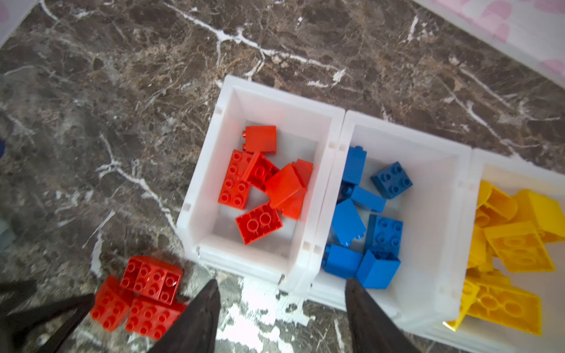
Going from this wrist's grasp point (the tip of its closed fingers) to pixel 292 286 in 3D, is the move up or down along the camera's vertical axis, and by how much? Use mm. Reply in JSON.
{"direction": "down", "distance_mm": 53}

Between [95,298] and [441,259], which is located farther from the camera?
[95,298]

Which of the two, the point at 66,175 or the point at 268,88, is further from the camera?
the point at 66,175

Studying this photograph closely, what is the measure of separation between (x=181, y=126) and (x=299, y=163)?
0.549ft

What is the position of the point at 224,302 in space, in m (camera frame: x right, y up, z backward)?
(-0.068, -0.144, -0.242)

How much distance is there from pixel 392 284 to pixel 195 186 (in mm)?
231

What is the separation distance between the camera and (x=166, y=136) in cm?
26.6

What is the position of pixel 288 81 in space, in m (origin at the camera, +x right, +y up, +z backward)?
(0.012, 0.123, -0.276)

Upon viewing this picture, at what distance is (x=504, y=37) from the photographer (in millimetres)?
284

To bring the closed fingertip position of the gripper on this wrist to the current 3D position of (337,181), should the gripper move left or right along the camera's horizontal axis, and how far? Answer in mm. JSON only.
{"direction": "right", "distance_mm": 52}

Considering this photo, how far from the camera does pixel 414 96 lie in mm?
274

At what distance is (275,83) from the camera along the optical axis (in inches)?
10.83

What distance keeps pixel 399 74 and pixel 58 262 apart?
19.77 inches

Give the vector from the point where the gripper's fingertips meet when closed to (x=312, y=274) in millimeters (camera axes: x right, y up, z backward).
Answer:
(28, -30, -80)

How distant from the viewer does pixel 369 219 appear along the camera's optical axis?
24.8cm

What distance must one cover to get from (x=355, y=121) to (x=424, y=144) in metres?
0.07

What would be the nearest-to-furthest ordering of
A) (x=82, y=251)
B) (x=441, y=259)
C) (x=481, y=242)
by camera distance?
1. (x=441, y=259)
2. (x=481, y=242)
3. (x=82, y=251)

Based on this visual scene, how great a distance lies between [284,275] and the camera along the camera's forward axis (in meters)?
0.20

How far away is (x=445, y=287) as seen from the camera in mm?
168

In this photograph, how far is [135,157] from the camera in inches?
10.32

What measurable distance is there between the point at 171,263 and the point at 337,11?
39.5cm

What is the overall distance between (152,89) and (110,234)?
186 mm

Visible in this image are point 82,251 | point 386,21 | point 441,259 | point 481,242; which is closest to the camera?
point 441,259

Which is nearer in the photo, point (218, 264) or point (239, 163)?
point (218, 264)

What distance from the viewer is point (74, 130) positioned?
0.27 m

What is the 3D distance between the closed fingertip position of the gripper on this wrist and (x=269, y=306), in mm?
176

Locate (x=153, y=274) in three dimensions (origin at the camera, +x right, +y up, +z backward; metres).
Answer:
(-0.145, -0.105, -0.227)
